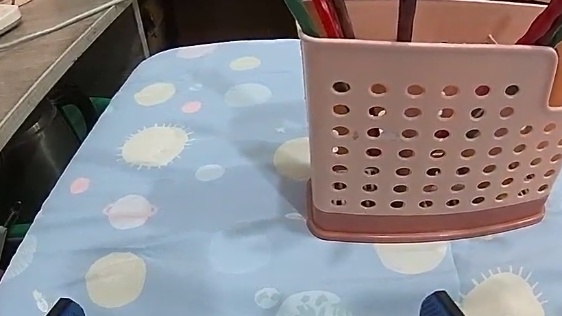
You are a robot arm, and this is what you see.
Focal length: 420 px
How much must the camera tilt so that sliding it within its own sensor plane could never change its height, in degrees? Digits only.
49
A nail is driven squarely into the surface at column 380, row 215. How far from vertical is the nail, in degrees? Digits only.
86
